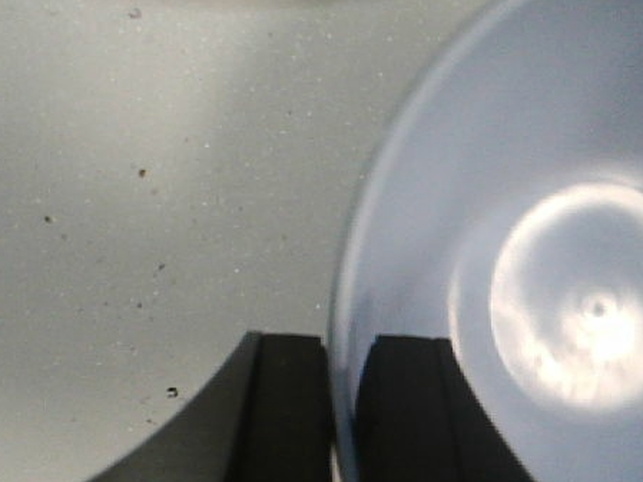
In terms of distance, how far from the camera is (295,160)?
17.0 centimetres

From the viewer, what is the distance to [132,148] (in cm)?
16.9

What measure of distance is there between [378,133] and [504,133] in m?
0.033

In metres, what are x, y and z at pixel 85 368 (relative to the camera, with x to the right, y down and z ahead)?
(-0.055, 0.030, 0.169)

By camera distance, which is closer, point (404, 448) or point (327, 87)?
point (404, 448)

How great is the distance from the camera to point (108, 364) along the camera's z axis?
16.9 cm

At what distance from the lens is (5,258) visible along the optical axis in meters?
0.168

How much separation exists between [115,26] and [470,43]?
0.086m

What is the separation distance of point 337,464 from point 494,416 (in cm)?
7.3

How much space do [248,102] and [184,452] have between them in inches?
4.17

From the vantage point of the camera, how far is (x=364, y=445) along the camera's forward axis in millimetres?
92

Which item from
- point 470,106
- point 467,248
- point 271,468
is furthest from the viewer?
point 467,248

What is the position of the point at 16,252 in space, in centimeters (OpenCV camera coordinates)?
(-7.1, 0.3, 16.8)

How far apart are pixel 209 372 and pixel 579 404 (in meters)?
0.089

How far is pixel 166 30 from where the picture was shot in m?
0.169

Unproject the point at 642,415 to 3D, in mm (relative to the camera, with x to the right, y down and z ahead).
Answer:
(77, 42, 167)

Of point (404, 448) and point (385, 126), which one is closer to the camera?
point (404, 448)

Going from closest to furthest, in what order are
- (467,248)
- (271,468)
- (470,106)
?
(271,468) < (470,106) < (467,248)

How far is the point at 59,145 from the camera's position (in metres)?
0.168

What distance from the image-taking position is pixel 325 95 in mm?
170

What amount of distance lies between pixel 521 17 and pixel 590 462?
0.104 meters

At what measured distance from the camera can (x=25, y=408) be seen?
168 millimetres
